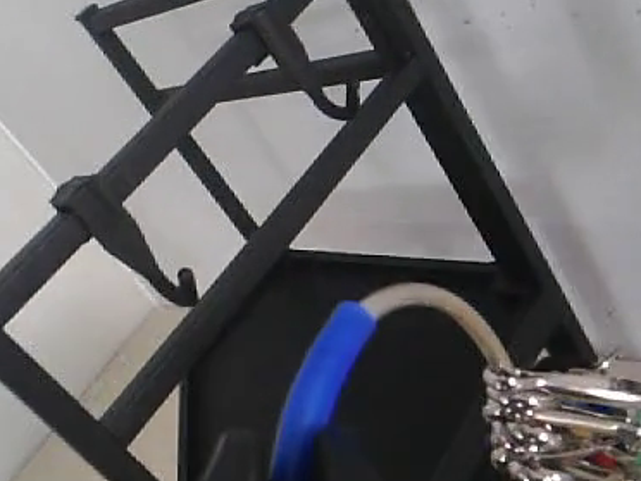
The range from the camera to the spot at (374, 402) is 0.448 meters.
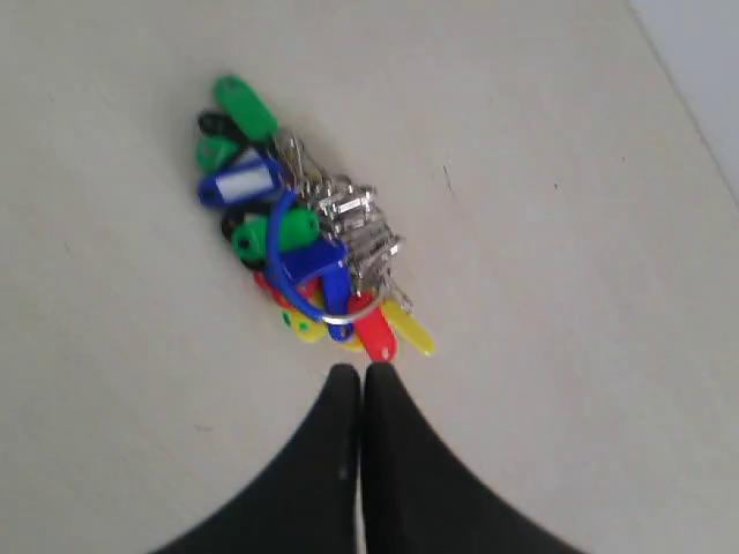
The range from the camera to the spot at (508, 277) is 0.395 meters.
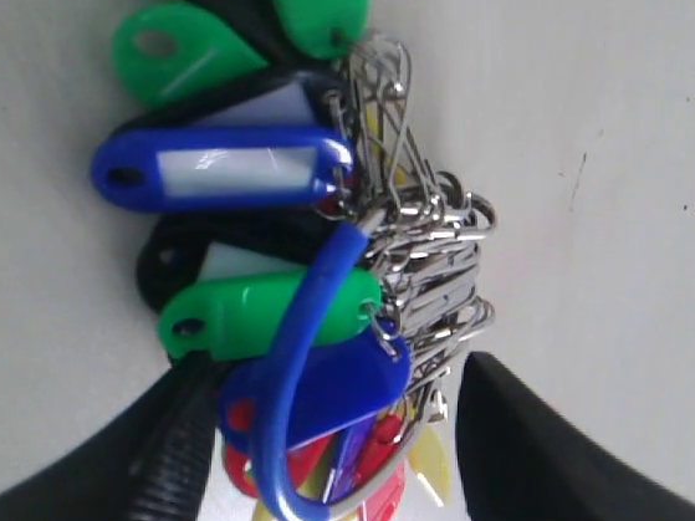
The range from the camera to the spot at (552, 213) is 0.215 meters.
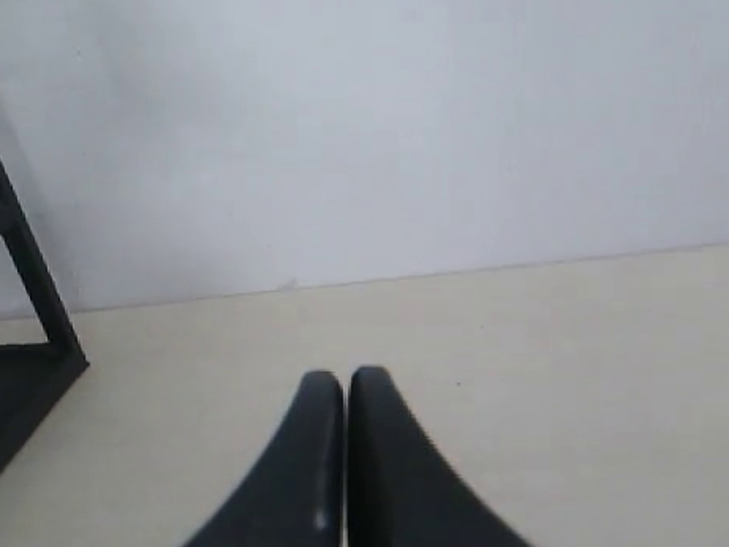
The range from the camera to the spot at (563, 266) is 0.729 meters.
